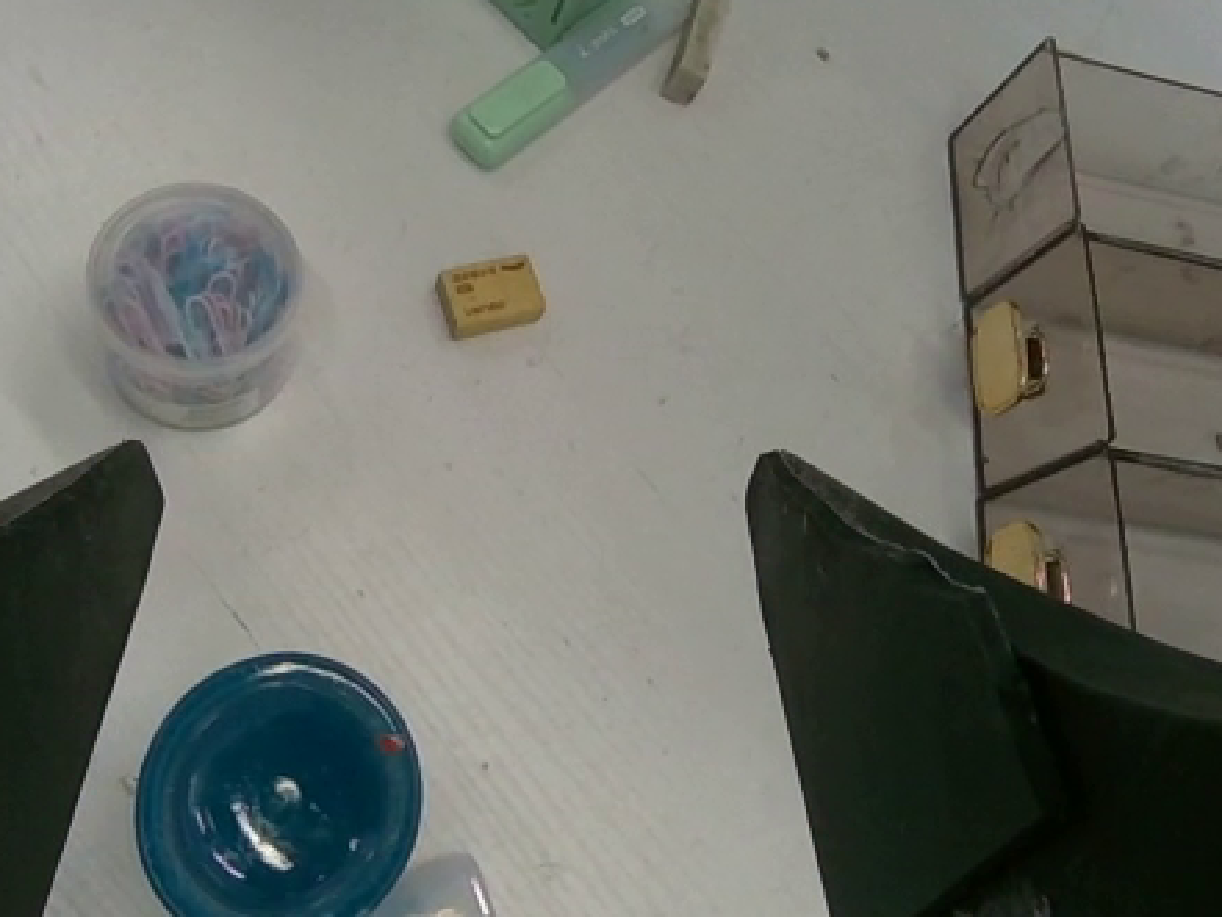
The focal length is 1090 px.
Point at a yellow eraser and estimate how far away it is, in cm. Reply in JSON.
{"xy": [489, 295], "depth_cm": 36.7}
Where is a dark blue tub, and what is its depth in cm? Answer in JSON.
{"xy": [284, 799], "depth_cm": 24.4}
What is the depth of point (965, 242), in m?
0.43
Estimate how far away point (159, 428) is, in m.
0.34
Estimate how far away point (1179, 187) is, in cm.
46.0
